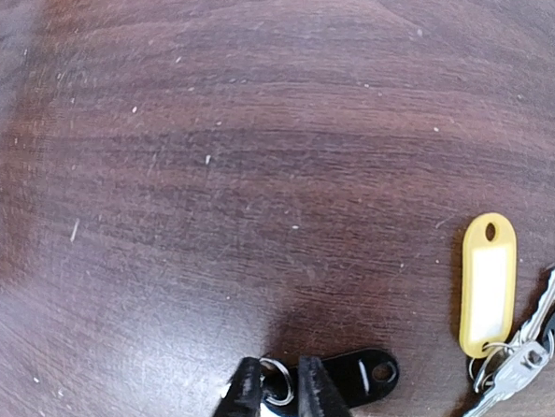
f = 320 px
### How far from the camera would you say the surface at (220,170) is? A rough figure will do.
11 centimetres

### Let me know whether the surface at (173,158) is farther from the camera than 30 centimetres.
no

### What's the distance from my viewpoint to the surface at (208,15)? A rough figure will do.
11 centimetres

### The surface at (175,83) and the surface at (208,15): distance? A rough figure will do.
3 centimetres

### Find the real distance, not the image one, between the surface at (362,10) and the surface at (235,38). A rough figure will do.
5 centimetres

